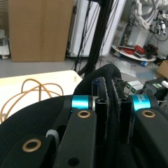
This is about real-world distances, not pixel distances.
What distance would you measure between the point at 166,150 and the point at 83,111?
0.037 metres

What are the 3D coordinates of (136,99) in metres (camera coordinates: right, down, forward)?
(0.028, 0.009, 0.082)

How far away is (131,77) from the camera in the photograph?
2438 mm

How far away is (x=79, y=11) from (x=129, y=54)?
4.533 ft

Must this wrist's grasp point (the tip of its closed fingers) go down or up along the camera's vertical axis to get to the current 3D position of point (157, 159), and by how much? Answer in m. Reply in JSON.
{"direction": "down", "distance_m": 0.019}

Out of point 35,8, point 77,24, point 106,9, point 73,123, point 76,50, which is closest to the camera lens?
point 73,123

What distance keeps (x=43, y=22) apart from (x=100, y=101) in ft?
6.789

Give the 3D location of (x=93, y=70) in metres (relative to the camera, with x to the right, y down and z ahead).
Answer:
(0.110, -0.156, 1.734)

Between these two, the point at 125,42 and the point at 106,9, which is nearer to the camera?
the point at 106,9

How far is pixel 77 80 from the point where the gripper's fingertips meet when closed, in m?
0.757

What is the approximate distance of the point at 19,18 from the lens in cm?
179.7

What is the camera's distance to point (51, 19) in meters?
1.945

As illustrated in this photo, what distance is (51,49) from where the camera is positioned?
2.172 metres

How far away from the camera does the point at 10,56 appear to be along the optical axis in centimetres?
211.6

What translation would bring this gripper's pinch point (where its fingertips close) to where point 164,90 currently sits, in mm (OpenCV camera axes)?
(863, 66, 1508)

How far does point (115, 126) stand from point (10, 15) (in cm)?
203.4

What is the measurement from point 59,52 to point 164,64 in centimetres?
175.5

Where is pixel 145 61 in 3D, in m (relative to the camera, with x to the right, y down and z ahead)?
(1.215, -0.437, 2.956)

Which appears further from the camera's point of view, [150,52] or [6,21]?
[150,52]

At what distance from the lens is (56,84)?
2.509 ft

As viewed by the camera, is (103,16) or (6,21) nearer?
(103,16)

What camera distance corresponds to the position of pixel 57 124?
0.071 meters

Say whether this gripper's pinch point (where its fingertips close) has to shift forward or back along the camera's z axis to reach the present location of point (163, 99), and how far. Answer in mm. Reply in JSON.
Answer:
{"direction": "forward", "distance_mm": 1596}

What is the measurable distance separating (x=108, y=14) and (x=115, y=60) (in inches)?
60.72

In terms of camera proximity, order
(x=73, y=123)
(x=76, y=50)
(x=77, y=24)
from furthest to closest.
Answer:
(x=76, y=50) > (x=77, y=24) > (x=73, y=123)

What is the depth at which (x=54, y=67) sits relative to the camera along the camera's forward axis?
2168 mm

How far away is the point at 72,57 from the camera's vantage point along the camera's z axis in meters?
2.476
